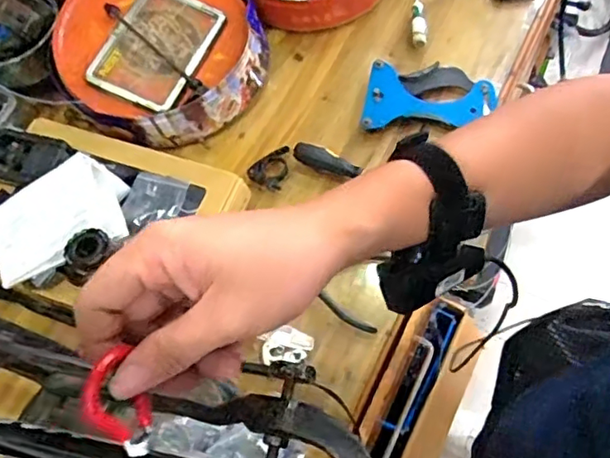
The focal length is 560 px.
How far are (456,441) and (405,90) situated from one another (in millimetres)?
911

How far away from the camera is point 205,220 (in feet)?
0.926

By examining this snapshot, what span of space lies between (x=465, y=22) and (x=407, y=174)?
2.332 feet

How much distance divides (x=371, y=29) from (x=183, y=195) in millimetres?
415

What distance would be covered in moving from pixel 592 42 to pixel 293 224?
78.66 inches

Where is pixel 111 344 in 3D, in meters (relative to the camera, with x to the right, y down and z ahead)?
(-0.088, 0.053, 0.281)

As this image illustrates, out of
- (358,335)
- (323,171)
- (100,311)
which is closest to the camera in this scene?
(100,311)

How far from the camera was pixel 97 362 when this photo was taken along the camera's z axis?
27.7cm

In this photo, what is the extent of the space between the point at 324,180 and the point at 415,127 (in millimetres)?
157

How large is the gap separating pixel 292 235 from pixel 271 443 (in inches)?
5.09

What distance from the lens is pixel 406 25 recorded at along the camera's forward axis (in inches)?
36.43

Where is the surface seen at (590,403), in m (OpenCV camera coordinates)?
(0.194, 0.119, 0.363)

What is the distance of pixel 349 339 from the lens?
2.309ft

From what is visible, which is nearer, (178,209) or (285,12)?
(178,209)

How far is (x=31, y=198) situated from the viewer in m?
0.739

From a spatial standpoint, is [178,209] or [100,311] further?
[178,209]

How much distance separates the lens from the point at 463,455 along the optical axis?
132.8 cm

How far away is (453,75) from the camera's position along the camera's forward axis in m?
0.823

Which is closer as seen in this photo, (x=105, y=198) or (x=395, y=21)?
(x=105, y=198)

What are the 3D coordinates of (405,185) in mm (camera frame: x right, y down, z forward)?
(54, -24, 297)

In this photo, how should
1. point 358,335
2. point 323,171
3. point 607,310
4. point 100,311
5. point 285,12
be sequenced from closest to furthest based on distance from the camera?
point 100,311, point 607,310, point 358,335, point 323,171, point 285,12

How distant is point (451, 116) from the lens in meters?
0.799

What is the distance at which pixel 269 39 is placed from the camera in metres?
0.911
